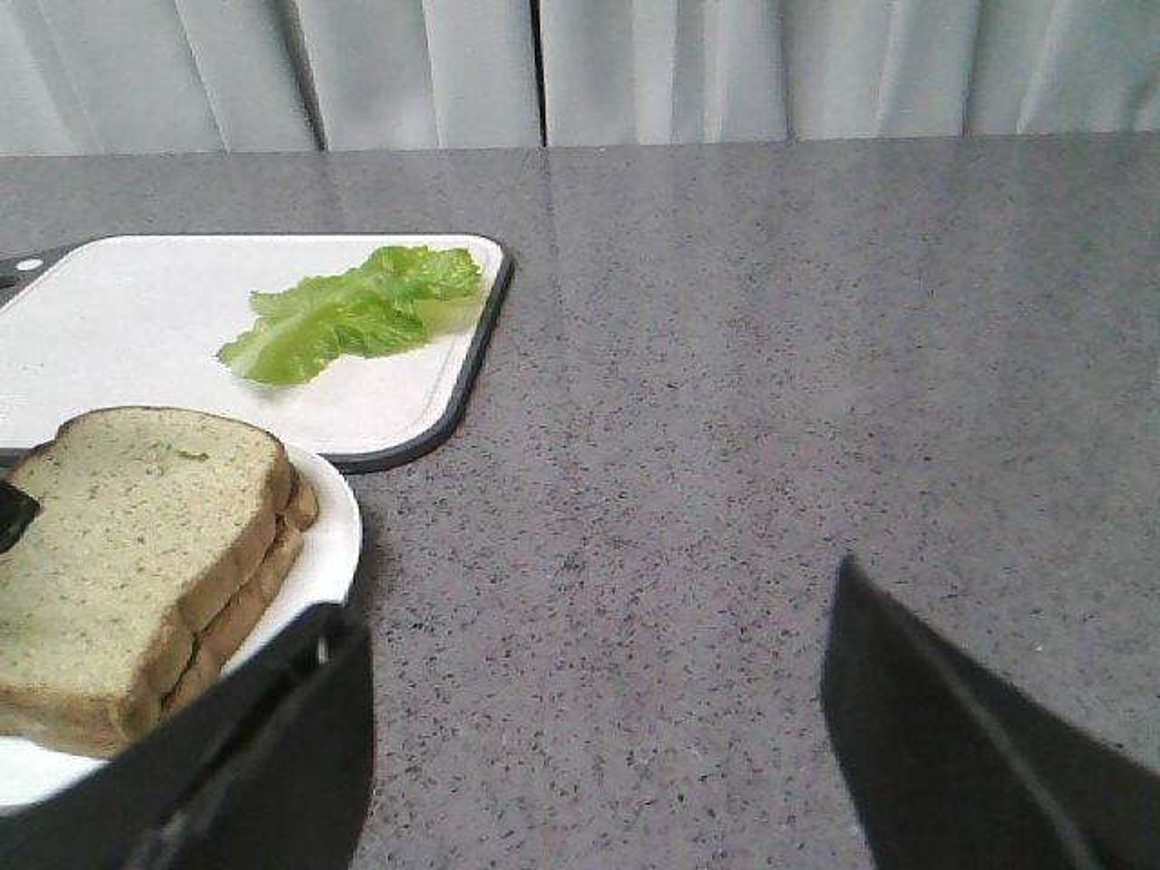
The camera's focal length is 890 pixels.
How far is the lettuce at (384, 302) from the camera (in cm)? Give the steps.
True size ≈ 15.0 cm
Edge pixels: (221, 360), (481, 268)
Apparent size = √((481 - 221)² + (360 - 268)²) = 276 px
Distance = focal length × true size / apparent size = 890 × 15.0 / 276 = 48.4 cm
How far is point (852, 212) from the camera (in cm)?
61.3
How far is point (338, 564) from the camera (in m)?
0.346
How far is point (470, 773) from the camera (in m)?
0.287
